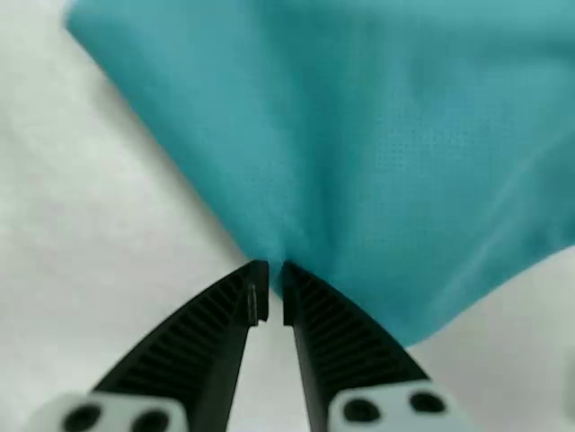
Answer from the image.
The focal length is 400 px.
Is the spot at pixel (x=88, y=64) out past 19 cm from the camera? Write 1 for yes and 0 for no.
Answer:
0
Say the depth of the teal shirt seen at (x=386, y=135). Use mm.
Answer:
125 mm
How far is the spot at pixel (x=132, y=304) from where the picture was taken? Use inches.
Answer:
5.9 in
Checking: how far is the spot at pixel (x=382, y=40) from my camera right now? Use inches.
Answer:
4.7 in
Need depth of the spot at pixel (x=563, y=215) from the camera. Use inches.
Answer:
5.1 in
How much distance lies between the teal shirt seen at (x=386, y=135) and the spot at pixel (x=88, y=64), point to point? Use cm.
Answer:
9.8 cm
